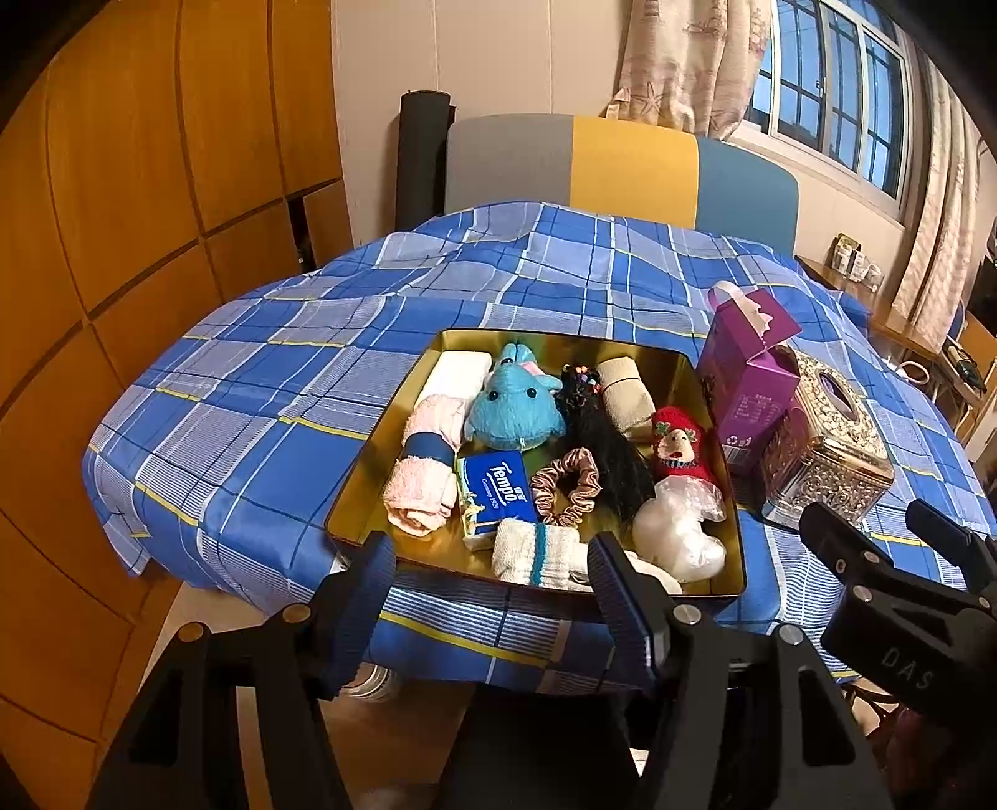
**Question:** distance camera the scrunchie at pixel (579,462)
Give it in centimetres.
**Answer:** 28.2 centimetres

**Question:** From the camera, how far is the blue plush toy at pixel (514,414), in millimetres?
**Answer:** 300 millimetres

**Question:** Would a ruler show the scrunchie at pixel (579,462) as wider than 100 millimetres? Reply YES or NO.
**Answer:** NO

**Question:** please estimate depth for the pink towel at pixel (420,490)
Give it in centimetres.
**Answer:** 26.7 centimetres

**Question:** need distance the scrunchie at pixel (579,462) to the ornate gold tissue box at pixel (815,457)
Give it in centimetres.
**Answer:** 19.1 centimetres

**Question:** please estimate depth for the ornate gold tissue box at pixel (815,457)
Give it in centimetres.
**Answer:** 21.1 centimetres

